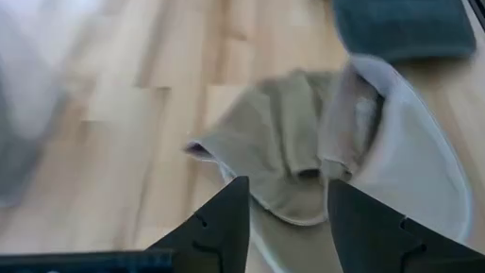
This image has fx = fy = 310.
Query: Picture-wise, is the fabric at <399, 11> up or down from the beige hat at <315, 127>?
Result: Up
Query: Say the beige hat at <315, 127> slides left. Does it end up farther from the gripper?
Result: Nope
Query: From the camera's perspective, does the hand sit right or left of the fabric at <399, 11>?
Result: Left
